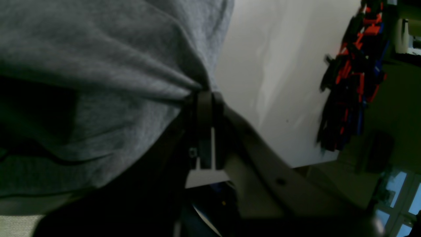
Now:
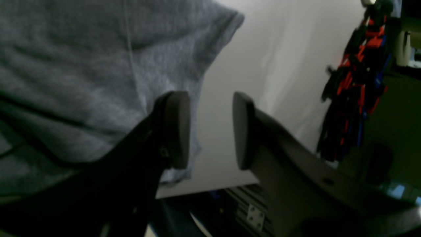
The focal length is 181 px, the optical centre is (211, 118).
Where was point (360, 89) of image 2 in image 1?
[360, 77]
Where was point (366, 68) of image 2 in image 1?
[365, 56]
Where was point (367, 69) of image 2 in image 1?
[366, 57]
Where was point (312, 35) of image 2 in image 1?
[308, 23]
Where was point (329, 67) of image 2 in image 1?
[327, 57]
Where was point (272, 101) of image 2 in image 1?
[269, 93]
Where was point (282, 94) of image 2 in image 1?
[279, 85]
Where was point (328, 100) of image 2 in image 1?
[327, 89]
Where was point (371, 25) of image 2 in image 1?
[369, 12]
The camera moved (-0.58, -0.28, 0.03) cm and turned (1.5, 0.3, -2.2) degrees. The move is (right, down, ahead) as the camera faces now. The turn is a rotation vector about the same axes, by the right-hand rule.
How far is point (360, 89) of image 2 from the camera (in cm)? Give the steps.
In image 1: (360, 77)
Lens distortion: small
Without the rotation = (360, 77) rotated by (-1.5, -0.3, 2.2) degrees = (359, 88)
Shift in x = 359 - 360 = -1 px, too small to triangulate
Depth by eye ≈ 47.1 cm
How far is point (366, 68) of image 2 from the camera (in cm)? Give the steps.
In image 1: (365, 56)
Lens distortion: small
Without the rotation = (365, 56) rotated by (-1.5, -0.3, 2.2) degrees = (364, 67)
Shift in x = 364 - 366 = -2 px, too small to triangulate
Depth by eye ≈ 48.3 cm
